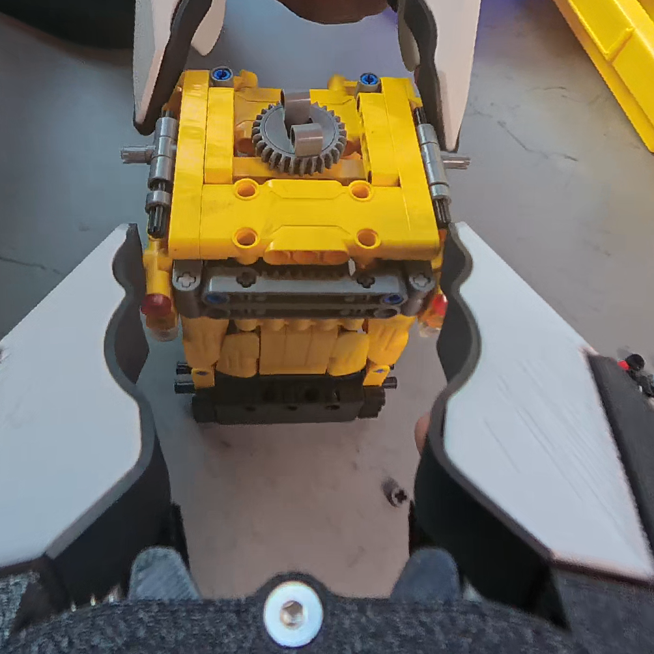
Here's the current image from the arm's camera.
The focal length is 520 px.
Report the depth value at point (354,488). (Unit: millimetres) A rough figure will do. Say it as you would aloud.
Two hundred fifteen millimetres

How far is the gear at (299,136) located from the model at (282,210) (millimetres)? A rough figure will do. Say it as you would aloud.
Twenty-one millimetres

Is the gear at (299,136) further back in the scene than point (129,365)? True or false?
True

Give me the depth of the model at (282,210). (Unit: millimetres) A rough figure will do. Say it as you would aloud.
One hundred thirty-one millimetres

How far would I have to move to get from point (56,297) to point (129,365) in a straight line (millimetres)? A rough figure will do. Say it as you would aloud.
Twenty millimetres

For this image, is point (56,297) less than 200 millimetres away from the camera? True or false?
True

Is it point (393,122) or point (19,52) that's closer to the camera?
Point (393,122)

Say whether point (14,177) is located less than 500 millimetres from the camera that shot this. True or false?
True

